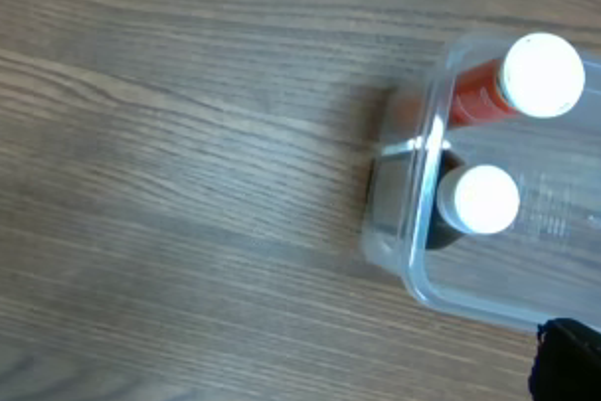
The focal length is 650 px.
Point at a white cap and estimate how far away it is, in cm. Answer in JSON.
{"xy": [542, 68], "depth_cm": 25.7}
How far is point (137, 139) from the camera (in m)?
0.37
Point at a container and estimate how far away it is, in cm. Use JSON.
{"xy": [576, 261], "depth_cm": 39.9}
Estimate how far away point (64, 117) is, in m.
0.37
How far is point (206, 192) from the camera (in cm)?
37.4
